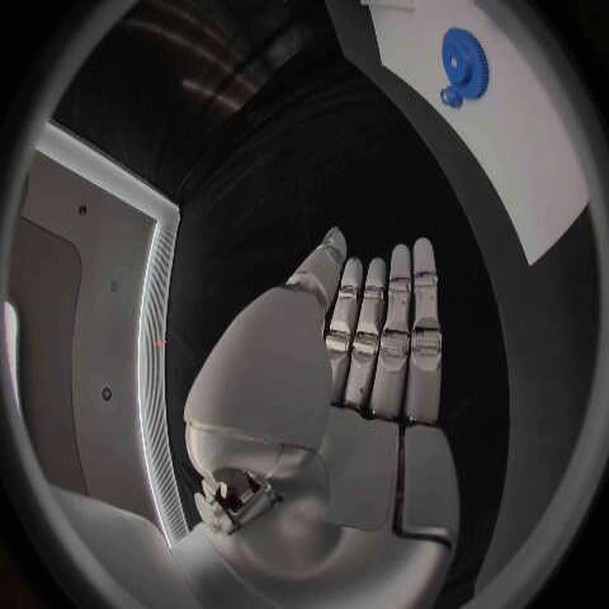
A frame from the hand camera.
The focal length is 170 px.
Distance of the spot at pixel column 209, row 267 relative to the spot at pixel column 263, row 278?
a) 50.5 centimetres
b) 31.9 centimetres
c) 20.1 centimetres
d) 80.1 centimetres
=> a
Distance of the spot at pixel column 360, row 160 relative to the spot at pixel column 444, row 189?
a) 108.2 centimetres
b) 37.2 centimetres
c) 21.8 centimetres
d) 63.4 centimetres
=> b
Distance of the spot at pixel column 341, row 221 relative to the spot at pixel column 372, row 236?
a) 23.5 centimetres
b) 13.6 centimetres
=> b
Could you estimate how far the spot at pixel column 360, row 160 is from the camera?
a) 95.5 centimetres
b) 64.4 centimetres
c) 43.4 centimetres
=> b
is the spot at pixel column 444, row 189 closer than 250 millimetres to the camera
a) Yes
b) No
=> b
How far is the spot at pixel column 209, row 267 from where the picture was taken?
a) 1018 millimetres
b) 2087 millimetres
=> a
